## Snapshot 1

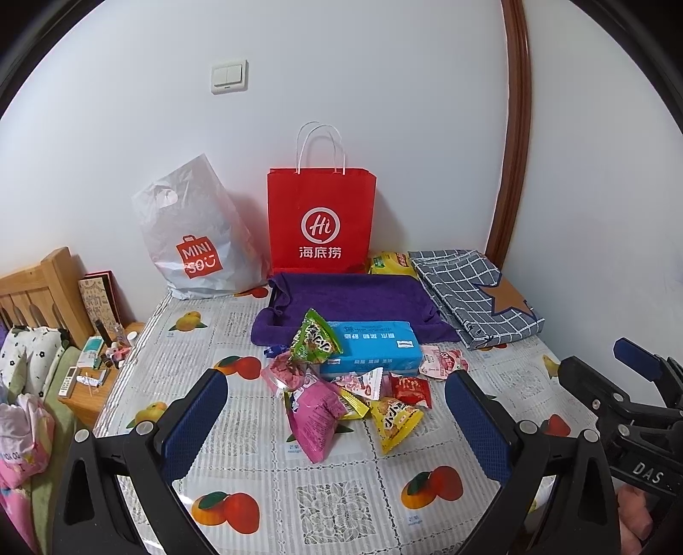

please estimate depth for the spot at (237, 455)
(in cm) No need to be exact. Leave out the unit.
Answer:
27
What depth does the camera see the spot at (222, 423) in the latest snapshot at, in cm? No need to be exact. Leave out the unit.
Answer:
31
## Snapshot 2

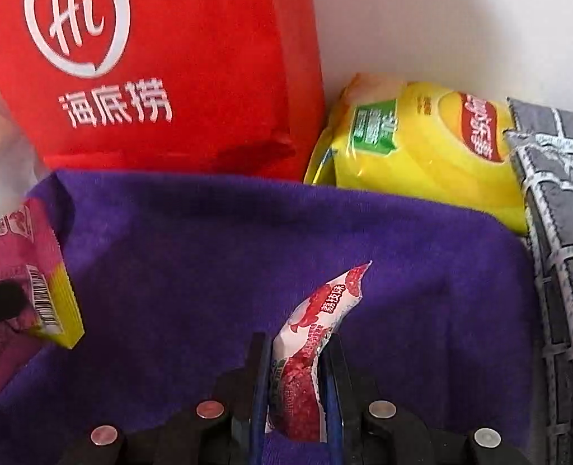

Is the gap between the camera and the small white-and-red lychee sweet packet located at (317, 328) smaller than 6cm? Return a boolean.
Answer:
False
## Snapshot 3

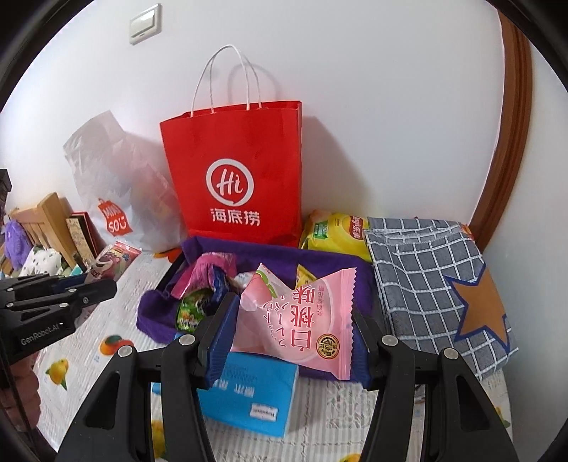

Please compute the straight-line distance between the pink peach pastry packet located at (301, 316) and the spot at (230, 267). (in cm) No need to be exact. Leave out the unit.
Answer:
28
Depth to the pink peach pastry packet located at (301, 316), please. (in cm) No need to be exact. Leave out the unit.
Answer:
10
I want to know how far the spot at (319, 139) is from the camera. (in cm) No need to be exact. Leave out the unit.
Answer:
38
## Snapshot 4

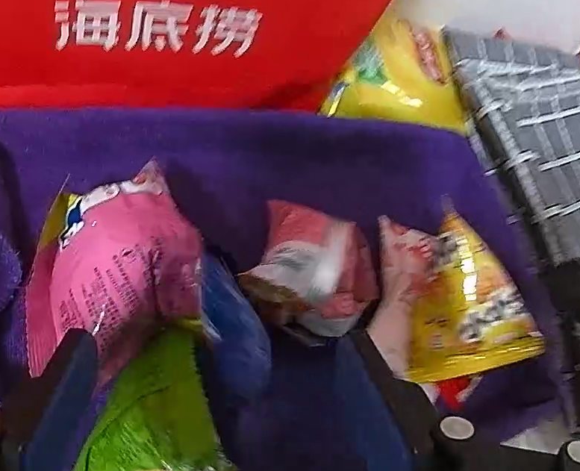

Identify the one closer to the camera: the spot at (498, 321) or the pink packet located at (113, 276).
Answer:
pink packet located at (113, 276)
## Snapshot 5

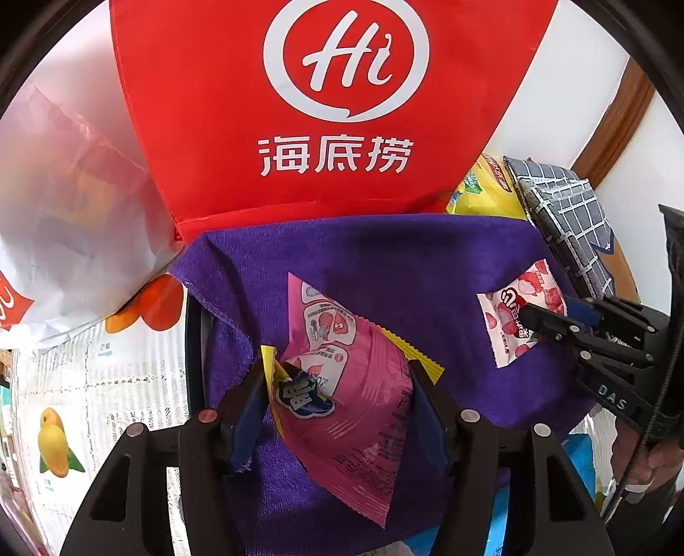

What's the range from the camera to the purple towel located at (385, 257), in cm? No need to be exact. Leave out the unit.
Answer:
21
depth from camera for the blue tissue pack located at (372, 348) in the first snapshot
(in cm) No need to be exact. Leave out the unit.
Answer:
38
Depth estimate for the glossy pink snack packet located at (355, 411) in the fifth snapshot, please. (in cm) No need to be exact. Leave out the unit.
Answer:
9
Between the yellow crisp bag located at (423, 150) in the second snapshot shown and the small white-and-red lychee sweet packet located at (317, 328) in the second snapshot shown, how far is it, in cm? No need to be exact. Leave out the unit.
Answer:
13
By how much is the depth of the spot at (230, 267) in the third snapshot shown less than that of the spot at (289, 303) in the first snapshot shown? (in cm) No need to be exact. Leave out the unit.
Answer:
21
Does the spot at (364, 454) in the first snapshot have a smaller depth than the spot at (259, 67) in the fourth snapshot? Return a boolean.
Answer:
False
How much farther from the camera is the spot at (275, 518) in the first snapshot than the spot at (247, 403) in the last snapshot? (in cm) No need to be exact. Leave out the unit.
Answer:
13
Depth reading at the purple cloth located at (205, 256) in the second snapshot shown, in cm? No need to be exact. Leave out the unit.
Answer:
20
